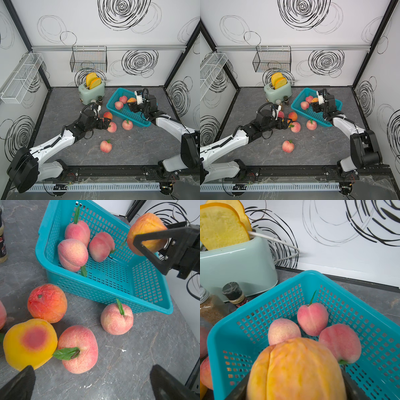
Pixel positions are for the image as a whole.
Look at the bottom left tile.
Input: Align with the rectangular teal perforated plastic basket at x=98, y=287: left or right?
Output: Right
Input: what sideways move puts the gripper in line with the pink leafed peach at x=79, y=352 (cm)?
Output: Left by 2.1 cm
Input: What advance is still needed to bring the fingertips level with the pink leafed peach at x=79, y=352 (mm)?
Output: 87 mm
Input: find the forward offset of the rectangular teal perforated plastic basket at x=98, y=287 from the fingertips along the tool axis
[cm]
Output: 15.1 cm
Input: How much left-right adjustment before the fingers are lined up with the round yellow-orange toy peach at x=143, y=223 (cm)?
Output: Right by 8.9 cm
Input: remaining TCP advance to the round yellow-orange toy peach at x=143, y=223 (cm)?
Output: 18.1 cm
